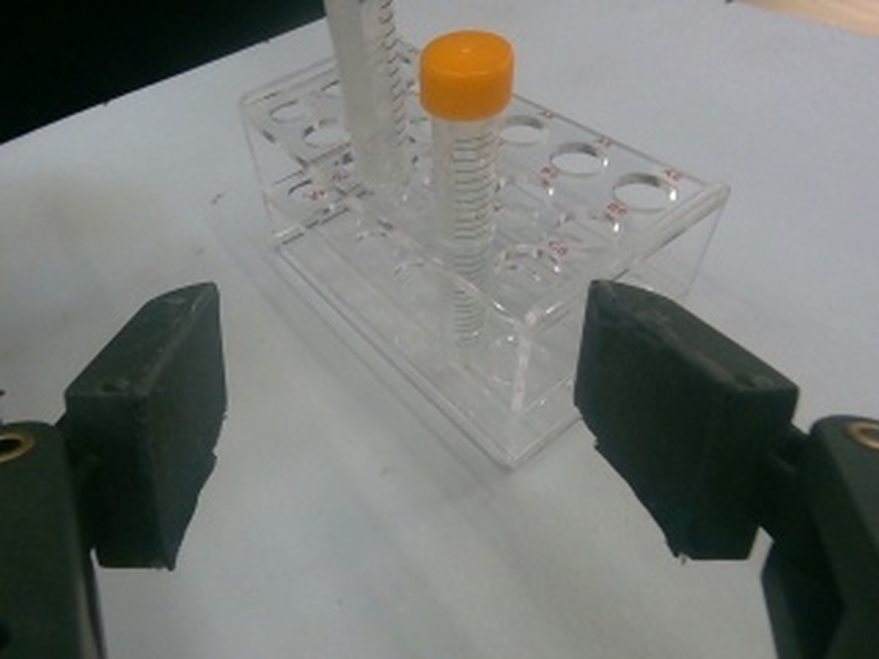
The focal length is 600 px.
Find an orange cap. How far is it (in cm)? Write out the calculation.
Pixel: (468, 59)
Opposite edges: (421, 75), (512, 75)
Apparent span = 512 - 421 = 91 px
Real span ≈ 2.0 cm
Distance = focal length × real span / apparent span = 600 × 2.0 / 91 = 13.2 cm
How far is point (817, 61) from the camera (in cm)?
33.6
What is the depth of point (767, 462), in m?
0.070
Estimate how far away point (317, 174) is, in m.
0.209
